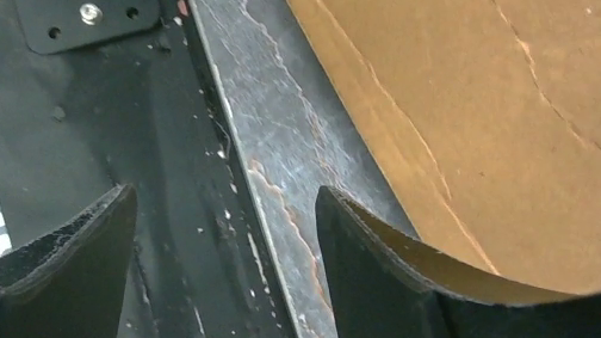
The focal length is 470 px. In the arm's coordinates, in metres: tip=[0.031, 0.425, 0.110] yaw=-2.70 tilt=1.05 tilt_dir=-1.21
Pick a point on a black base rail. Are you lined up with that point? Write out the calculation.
Black base rail: pixel (91, 108)
Where the gripper would land, going straight down: (201, 205)
Offset right in the image ≈ -0.057 m
Offset up in the image ≈ 0.049 m
Image right, in the arm's axes = (cos(yaw), sin(yaw)) = (cos(-2.70), sin(-2.70)) = (-0.904, -0.427)
Image up, in the arm's axes = (-sin(yaw), cos(yaw)) = (0.427, -0.904)
Move = offset right * image right + offset up * image up = -0.057 * (-0.904, -0.427) + 0.049 * (0.427, -0.904) = (0.072, -0.020) m
Target = tip + move = (0.031, 0.425) + (0.072, -0.020) = (0.103, 0.405) m
Length of the move = sqrt(0.072^2 + (-0.020)^2) = 0.075 m
Lined up (within 0.02 m)? 0.075 >= 0.02, so no
